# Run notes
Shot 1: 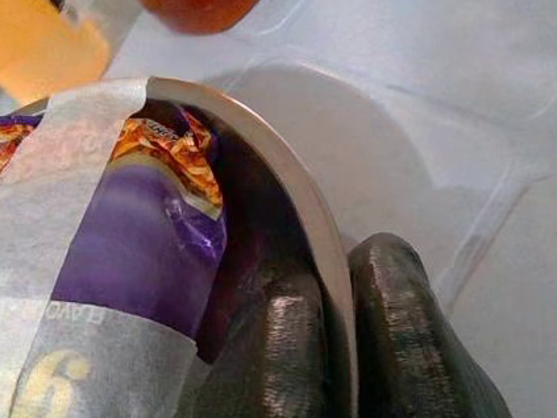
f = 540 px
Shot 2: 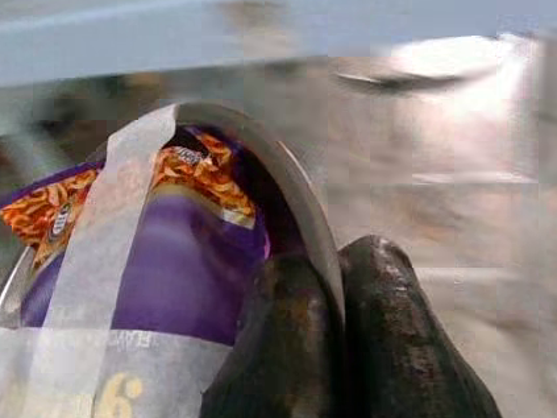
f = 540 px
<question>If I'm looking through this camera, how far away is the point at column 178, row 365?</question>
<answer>Approx. 4.0 inches.</answer>
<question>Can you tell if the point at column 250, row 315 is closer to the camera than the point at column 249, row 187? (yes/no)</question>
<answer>Yes.</answer>
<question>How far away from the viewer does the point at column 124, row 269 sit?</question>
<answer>Approx. 4.6 inches.</answer>
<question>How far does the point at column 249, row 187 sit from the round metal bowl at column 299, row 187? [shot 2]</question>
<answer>Approx. 0.7 inches.</answer>
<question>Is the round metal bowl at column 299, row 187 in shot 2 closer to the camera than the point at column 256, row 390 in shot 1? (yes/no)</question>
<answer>No.</answer>
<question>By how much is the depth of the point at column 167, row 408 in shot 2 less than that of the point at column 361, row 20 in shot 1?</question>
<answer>2.8 inches.</answer>
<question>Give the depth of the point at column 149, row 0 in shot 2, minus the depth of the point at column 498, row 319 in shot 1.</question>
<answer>6.4 inches.</answer>
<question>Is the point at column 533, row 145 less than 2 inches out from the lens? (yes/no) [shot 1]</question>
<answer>No.</answer>
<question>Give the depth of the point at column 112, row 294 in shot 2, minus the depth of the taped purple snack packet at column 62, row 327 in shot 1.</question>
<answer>0.8 inches.</answer>
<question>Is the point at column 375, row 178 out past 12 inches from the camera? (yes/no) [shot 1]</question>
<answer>No.</answer>
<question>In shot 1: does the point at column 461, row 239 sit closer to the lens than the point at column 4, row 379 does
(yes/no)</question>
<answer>No.</answer>
